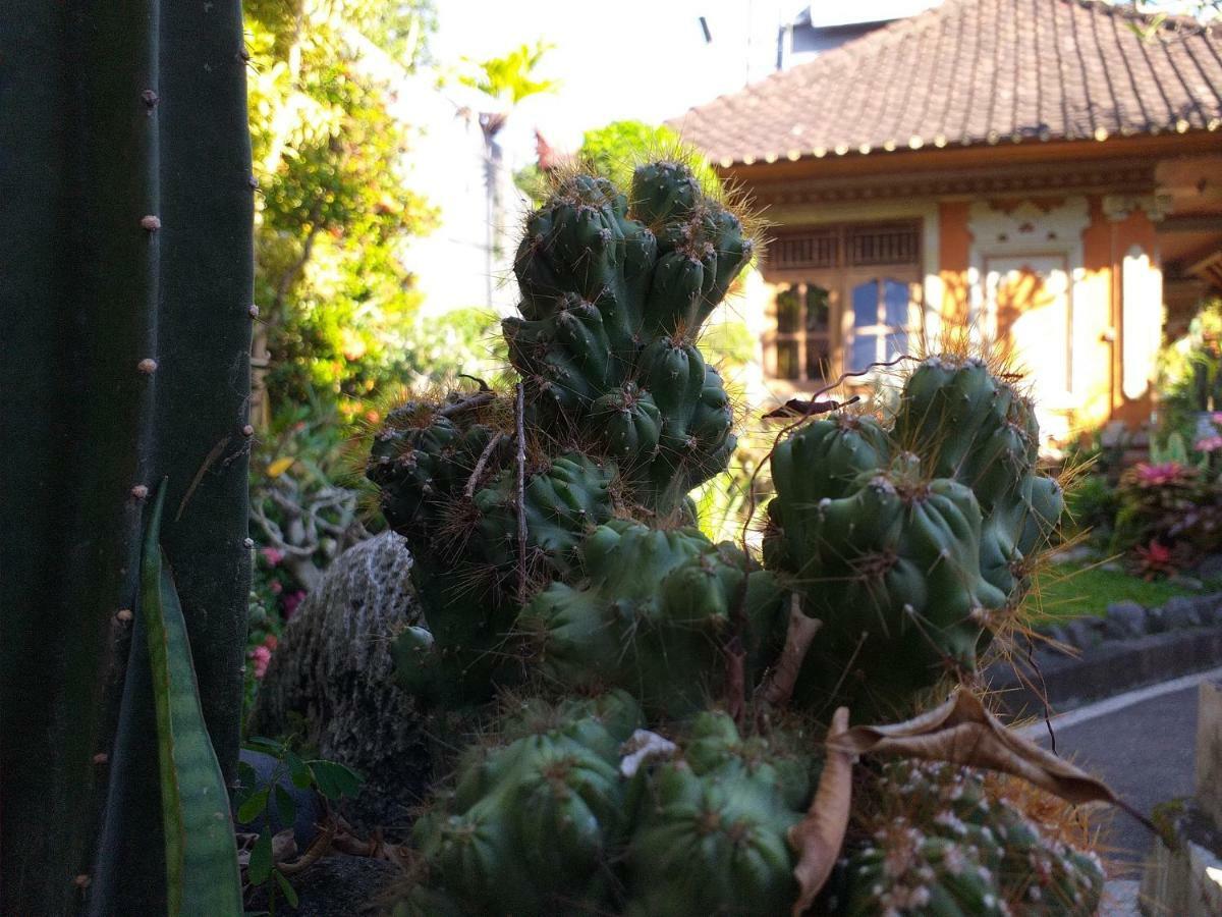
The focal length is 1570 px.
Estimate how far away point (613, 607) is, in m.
0.65
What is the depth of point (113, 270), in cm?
67.4
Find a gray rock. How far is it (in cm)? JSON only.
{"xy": [353, 681], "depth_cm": 102.7}
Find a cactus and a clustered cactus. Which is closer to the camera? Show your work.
Cactus: pixel (572, 420), depth ~ 77.6 cm
Clustered cactus: pixel (912, 527), depth ~ 60.8 cm
Compare the depths: 60.8 < 77.6
Answer: clustered cactus
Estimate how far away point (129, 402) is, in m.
0.67
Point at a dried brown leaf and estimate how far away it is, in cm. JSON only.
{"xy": [976, 747], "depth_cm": 59.8}
